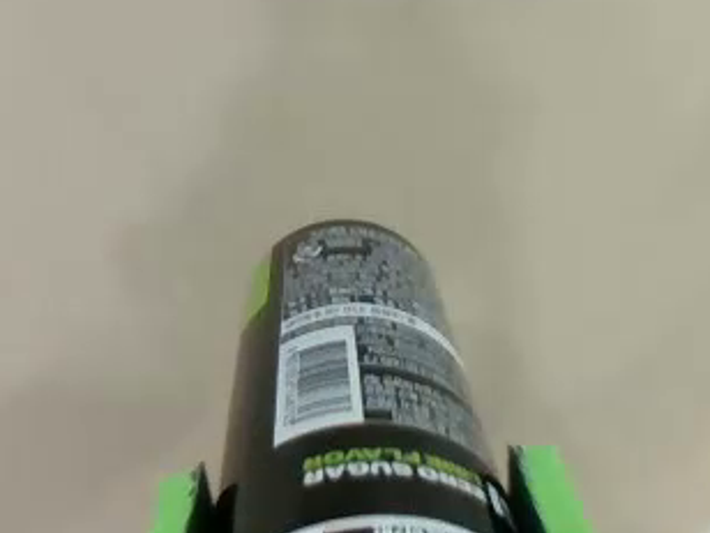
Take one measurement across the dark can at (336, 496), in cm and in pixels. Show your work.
Actual size: about 4.5 cm
Edge pixels: (224, 505), (496, 484)
Apparent size = sqrt((496 - 224)^2 + (505 - 484)^2) = 273 px
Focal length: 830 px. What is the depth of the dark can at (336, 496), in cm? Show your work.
Distance = focal length * actual size / apparent size = 830 * 4.5 / 273 = 13.7 cm
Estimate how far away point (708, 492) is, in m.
0.364
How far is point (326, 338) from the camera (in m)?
0.158
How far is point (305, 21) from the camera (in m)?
0.300
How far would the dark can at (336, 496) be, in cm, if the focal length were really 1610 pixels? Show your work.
Distance = focal length * actual size / apparent size = 1610 * 4.5 / 273 = 26.5 cm
